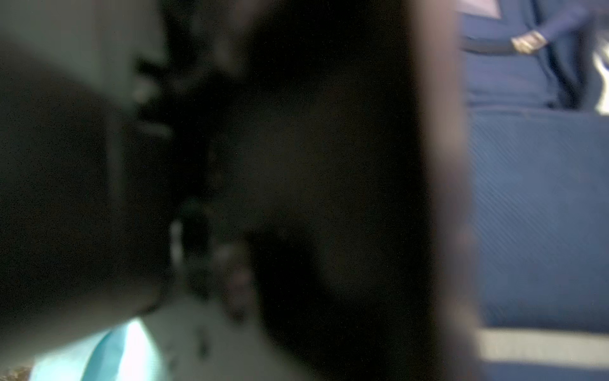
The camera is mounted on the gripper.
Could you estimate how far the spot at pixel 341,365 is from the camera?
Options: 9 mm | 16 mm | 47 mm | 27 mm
47 mm
